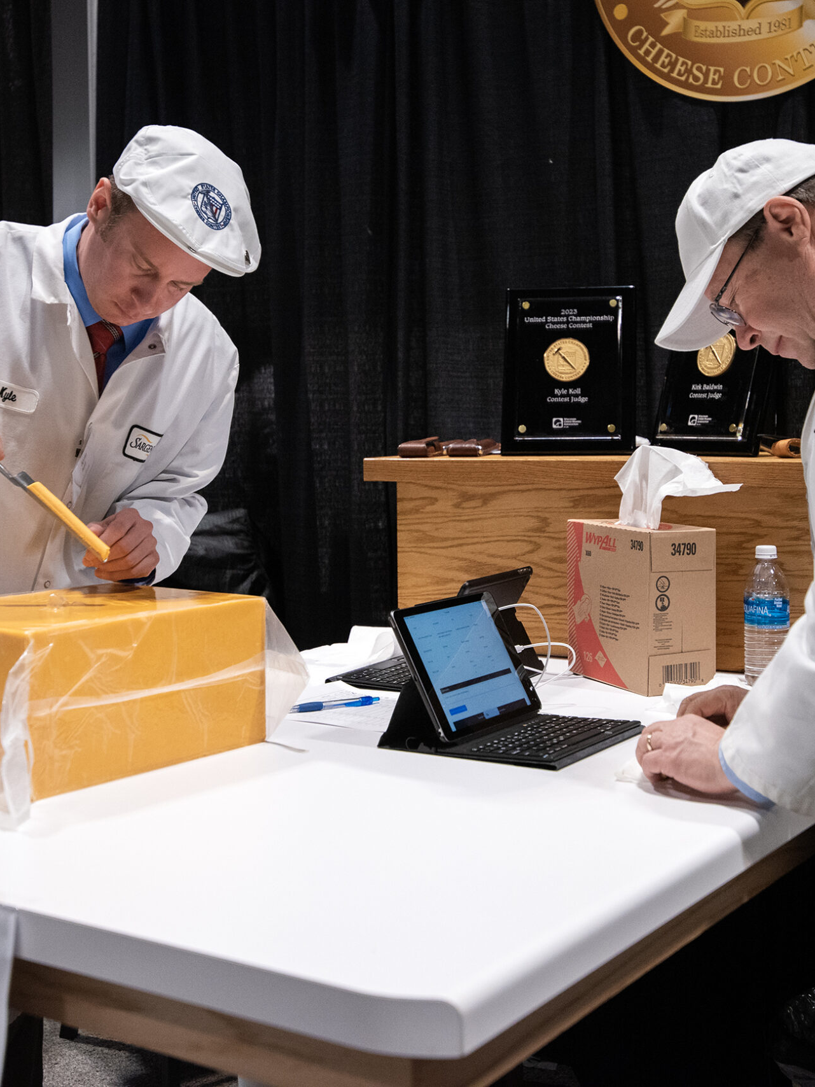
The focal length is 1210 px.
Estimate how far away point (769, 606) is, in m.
1.859
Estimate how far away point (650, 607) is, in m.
1.851
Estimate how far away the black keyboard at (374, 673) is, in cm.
193.0
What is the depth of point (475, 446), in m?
2.252
